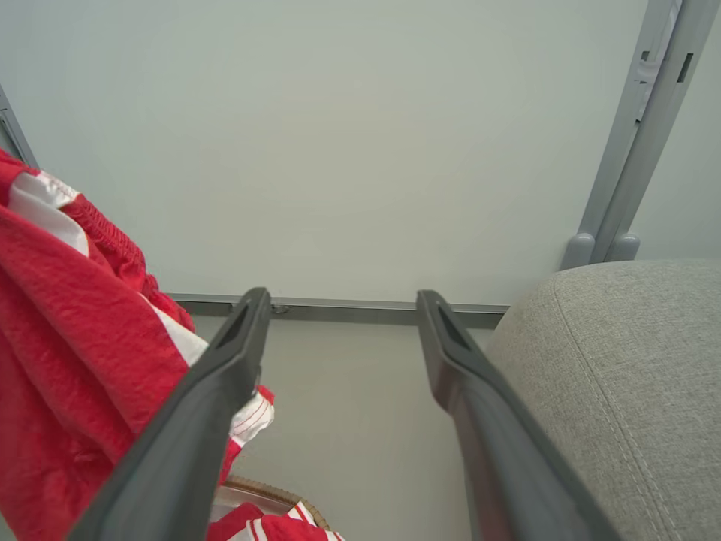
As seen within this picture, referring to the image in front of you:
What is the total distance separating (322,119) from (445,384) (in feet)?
1.761

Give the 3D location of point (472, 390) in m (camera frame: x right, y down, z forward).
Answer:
(0.022, 0.024, 0.076)

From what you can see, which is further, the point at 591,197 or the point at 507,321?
the point at 591,197

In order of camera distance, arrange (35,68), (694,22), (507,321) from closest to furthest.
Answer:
(507,321), (694,22), (35,68)

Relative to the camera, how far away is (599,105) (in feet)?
1.715

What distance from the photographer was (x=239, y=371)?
0.276 feet

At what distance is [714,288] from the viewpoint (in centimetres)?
31.3

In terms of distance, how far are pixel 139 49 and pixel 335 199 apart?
0.368m

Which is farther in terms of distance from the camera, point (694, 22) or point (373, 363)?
point (373, 363)

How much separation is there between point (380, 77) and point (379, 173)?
13.9 cm

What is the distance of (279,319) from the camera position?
813 mm

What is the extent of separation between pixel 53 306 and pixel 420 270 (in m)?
0.600

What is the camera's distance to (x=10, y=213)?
0.138m

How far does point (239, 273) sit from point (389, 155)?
0.376 m

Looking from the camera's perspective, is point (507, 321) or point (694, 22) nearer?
point (507, 321)

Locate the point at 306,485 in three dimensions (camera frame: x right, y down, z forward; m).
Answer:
(-0.077, 0.312, 0.525)

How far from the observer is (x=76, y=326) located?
146 mm

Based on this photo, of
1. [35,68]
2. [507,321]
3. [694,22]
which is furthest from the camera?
[35,68]

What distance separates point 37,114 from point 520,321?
797 millimetres

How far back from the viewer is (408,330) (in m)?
0.778

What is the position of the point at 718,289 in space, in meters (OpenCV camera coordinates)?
(0.290, 0.016, 0.311)

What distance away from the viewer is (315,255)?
0.692 meters

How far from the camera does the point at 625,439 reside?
238mm
